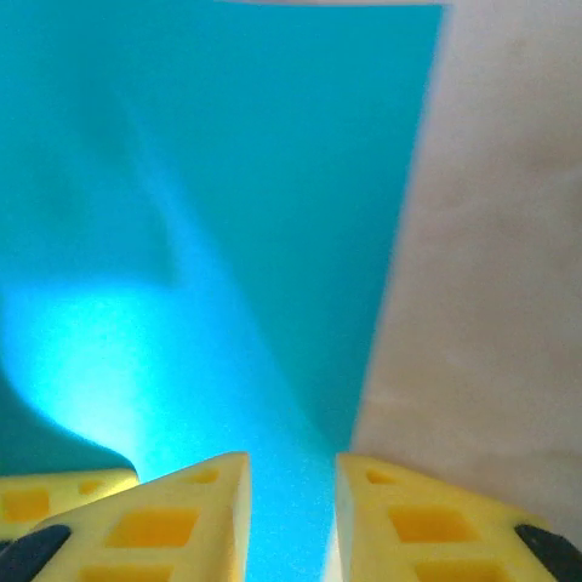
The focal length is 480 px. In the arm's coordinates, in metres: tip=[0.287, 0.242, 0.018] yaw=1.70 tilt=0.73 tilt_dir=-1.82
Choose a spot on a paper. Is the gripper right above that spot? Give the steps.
Paper: at (206, 182)
Where the gripper would land: (319, 459)
Offset right in the image ≈ -0.026 m
Offset up in the image ≈ 0.057 m
Image right, in the arm's axes = (cos(yaw), sin(yaw)) = (cos(1.70), sin(1.70)) = (-0.129, 0.992)
Image up, in the arm's axes = (-sin(yaw), cos(yaw)) = (-0.992, -0.129)
Move = offset right × image right + offset up × image up = -0.026 × (-0.129, 0.992) + 0.057 × (-0.992, -0.129) = (-0.053, -0.033) m
New position = tip + move = (0.287, 0.242) + (-0.053, -0.033) = (0.234, 0.209) m
Length of the move = √((-0.053)² + (-0.033)²) = 0.062 m
Lined up (within 0.02 m)? 0.062 ≥ 0.02, so no
